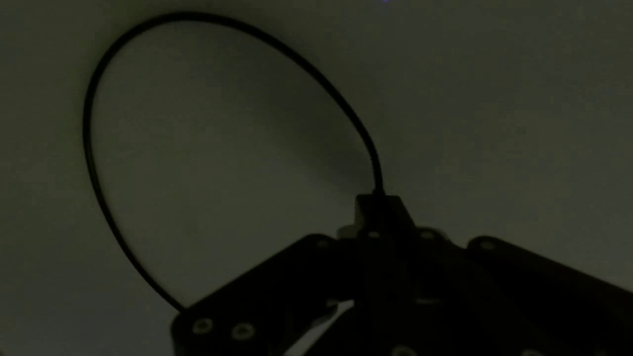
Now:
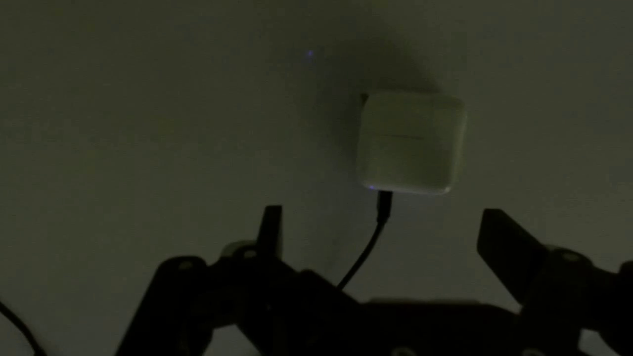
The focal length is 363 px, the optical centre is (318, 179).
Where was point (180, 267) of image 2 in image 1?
on the gripper
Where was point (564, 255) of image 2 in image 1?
on the gripper
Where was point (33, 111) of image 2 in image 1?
out of view
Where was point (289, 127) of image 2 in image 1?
out of view
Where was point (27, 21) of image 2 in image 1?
out of view
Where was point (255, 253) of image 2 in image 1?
on the gripper
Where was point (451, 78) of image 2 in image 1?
out of view
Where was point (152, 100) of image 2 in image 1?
out of view
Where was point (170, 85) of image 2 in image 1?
out of view
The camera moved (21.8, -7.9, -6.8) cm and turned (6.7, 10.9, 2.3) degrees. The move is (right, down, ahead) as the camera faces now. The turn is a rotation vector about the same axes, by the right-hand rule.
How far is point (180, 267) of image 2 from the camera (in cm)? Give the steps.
Same point in image 1: it moves with the camera, so can't triangulate
Estimated depth ≈ 10.4 cm
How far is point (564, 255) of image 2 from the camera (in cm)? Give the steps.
Same point in image 1: it moves with the camera, so can't triangulate
Estimated depth ≈ 11.7 cm
